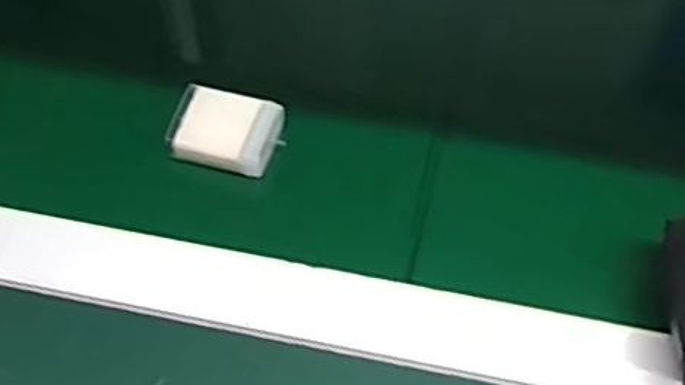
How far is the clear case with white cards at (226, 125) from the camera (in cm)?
46.2
